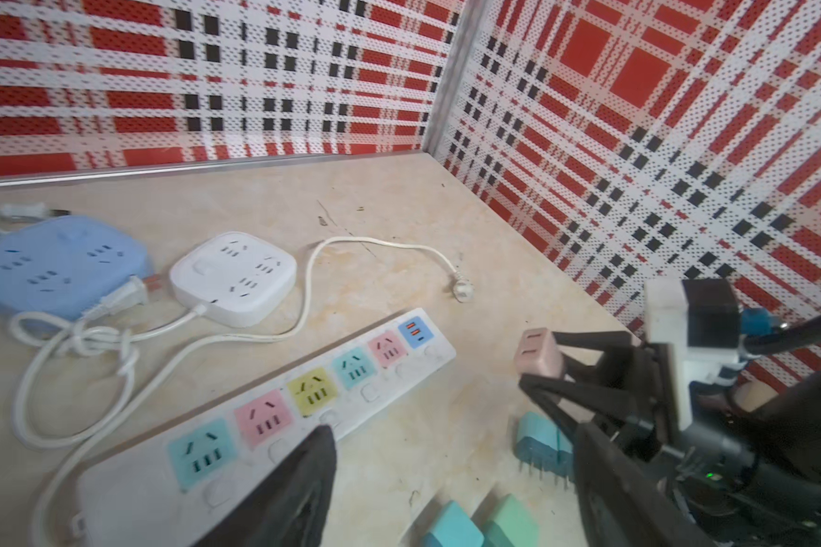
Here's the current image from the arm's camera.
The left/right gap between the gripper fingers and the white power strip located at (x=154, y=495) measures 0.199 meters to the left.
Only counting the approach direction, the white power strip located at (x=154, y=495) is forward of the fingertip plane by 0.065 meters.
The gripper's vertical error to the white power strip located at (x=154, y=495), expressed in its own frame, is 0.138 meters down.
